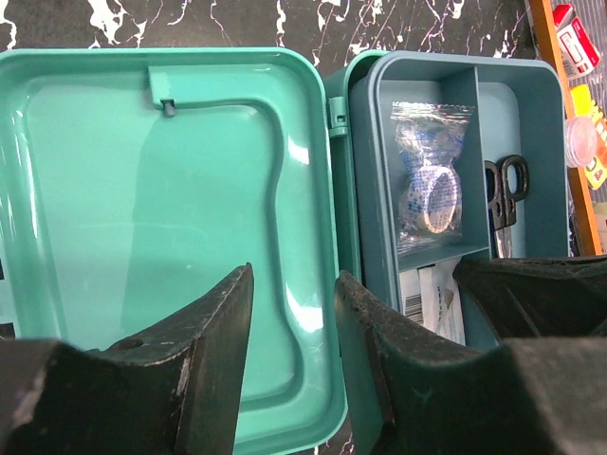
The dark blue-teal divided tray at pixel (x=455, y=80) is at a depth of 221 millimetres.
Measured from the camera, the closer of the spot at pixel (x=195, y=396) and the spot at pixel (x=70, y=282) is the spot at pixel (x=195, y=396).
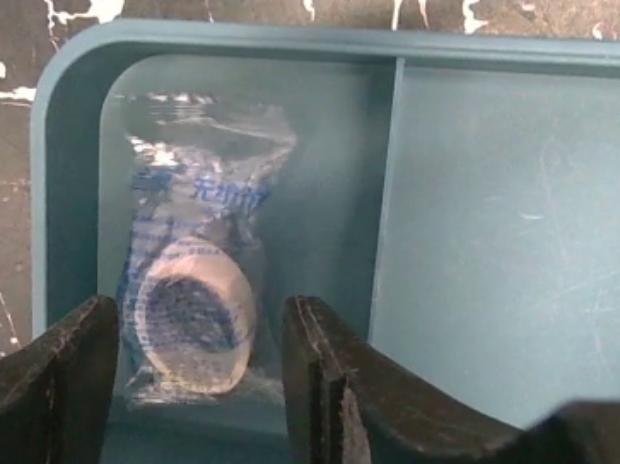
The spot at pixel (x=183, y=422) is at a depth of 180 millimetres.
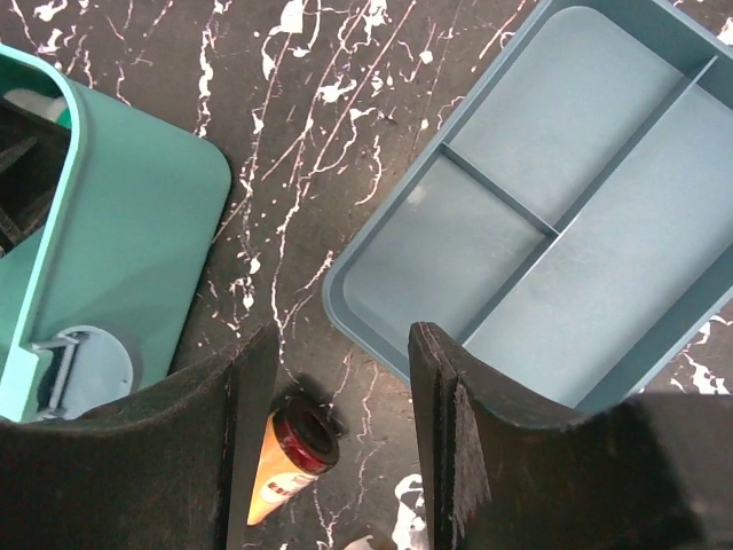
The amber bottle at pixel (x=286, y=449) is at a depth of 231 millimetres.
